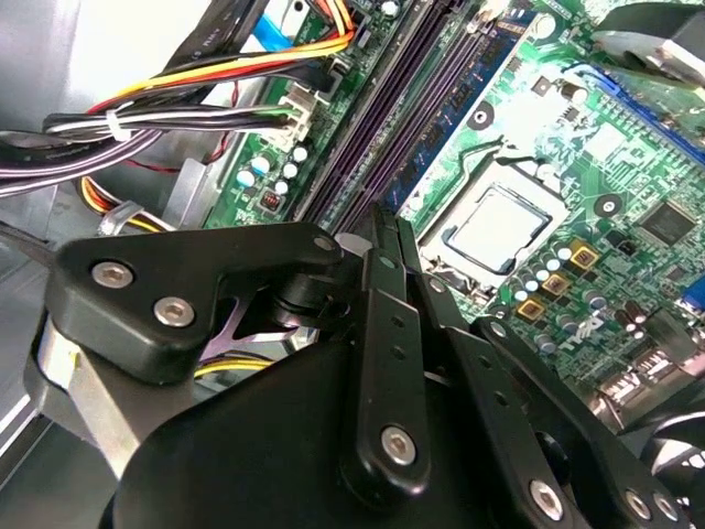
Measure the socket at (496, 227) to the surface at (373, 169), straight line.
around 6.3 cm
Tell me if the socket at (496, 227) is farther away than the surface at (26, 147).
yes
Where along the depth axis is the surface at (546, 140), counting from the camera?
around 18.7 cm
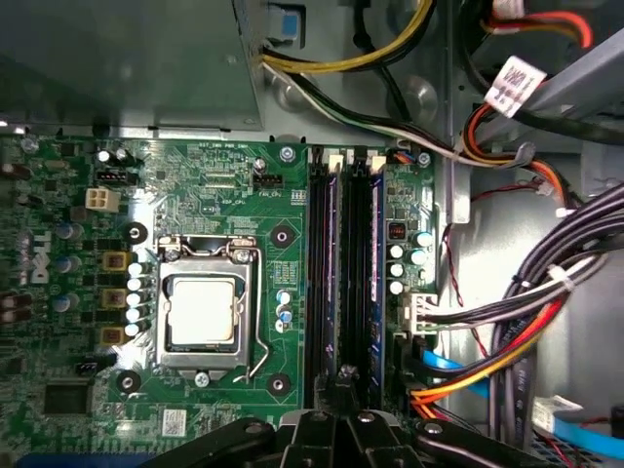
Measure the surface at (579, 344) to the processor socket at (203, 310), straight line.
around 21.8 cm
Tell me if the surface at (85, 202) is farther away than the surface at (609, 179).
yes
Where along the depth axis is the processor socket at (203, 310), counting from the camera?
around 19.2 cm
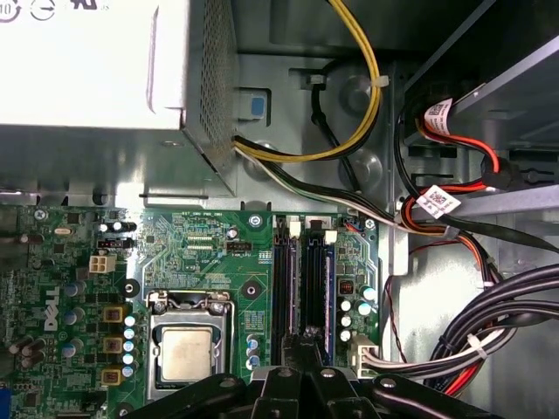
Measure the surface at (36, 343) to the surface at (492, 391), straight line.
around 30.2 cm
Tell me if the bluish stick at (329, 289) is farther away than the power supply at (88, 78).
yes
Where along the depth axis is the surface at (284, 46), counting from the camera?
around 22.6 cm
